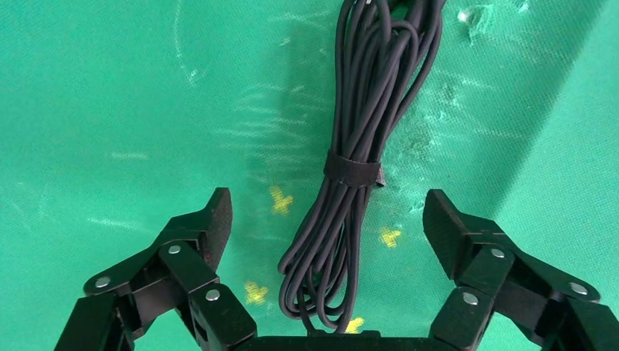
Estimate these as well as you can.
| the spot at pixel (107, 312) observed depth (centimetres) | 8.3 |
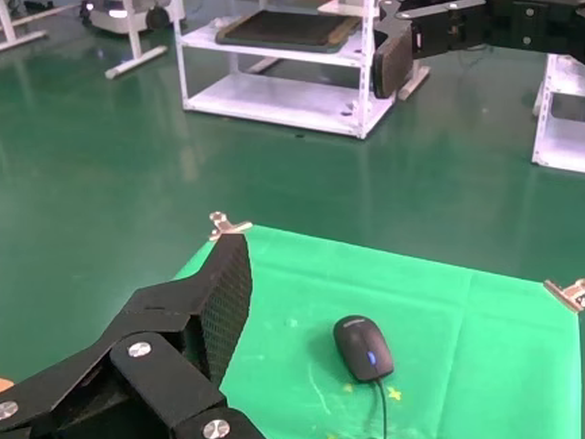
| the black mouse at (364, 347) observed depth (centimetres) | 72.7 |
